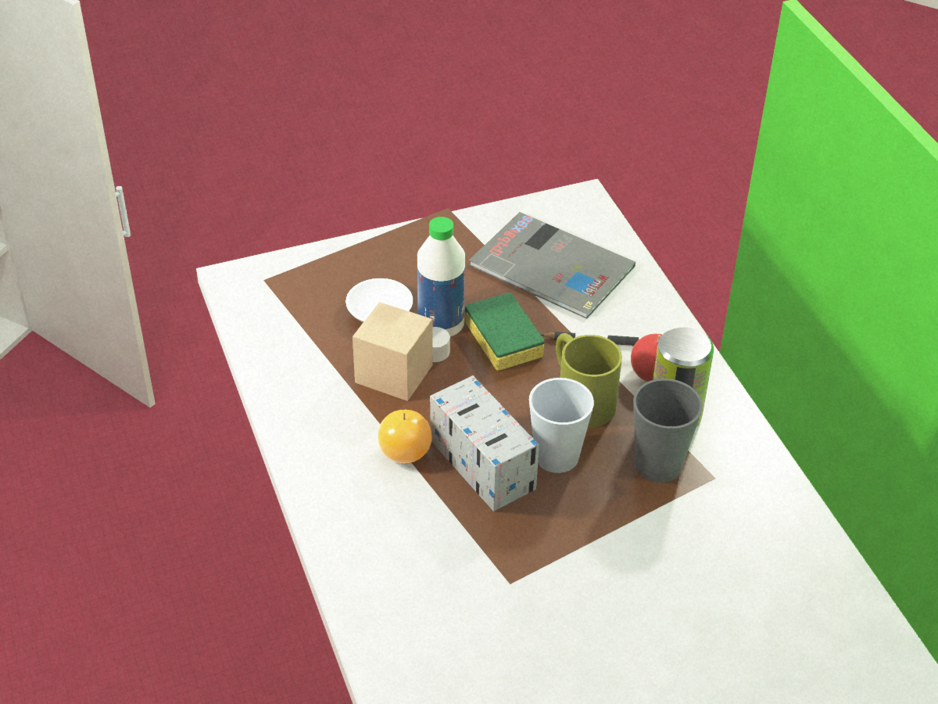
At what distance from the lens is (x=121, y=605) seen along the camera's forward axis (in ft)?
8.74

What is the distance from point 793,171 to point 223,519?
124.2 centimetres

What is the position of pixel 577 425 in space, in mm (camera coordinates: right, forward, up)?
(124, 1736, -85)

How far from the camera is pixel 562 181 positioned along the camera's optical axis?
355.1cm

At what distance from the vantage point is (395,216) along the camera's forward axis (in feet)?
11.31

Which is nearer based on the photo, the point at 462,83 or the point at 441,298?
the point at 441,298

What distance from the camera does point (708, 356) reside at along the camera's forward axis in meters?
1.78

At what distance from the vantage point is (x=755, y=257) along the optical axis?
7.861 ft

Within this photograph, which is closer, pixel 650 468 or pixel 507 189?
pixel 650 468

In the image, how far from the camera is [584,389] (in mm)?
1769

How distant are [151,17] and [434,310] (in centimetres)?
240.1

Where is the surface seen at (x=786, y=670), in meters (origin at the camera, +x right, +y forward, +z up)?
(0.338, 1.607, -0.338)

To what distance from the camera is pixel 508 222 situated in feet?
6.96

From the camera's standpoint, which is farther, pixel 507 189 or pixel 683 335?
pixel 507 189

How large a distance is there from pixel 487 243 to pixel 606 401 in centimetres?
36.1

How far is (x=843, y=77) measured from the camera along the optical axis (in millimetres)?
2026

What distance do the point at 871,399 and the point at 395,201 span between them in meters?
1.58

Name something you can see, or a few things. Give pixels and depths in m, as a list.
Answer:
- bowl (376, 293): 2.016 m
- box (484, 443): 1.728 m
